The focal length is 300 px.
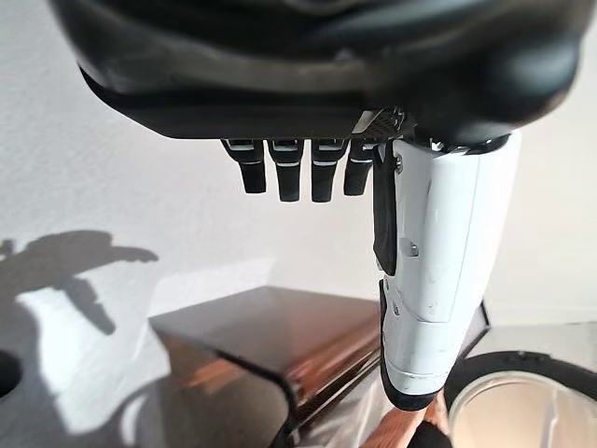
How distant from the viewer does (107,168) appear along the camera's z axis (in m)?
0.506

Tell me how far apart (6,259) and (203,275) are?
281 millimetres

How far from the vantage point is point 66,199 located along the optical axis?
467 mm

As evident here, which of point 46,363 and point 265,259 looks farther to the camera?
point 265,259

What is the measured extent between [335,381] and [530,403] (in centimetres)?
52.5

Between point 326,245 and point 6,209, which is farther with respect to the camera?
point 326,245

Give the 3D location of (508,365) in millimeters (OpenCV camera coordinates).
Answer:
(414, 300, 618)

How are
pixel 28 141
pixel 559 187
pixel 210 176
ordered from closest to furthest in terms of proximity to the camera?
pixel 28 141
pixel 210 176
pixel 559 187

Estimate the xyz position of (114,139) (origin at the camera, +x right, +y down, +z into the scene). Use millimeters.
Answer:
(-332, -138, 518)

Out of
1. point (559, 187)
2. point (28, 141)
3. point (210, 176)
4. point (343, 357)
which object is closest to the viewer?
point (343, 357)

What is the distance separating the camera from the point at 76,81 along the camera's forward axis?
0.502 meters

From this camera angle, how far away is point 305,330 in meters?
0.375

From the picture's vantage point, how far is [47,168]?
0.460 m

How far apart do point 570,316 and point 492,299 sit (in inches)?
14.61

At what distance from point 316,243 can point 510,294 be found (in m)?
1.455

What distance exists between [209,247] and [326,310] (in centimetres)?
27.7

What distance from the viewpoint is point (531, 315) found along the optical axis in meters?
1.689

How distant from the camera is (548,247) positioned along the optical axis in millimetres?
1535

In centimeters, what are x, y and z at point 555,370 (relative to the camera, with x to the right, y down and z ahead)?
(49.7, 30.1, 59.9)

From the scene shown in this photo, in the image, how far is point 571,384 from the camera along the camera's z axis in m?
0.578

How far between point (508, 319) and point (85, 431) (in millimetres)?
2001

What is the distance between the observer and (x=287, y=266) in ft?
2.437

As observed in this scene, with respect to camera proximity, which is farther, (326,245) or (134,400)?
(326,245)
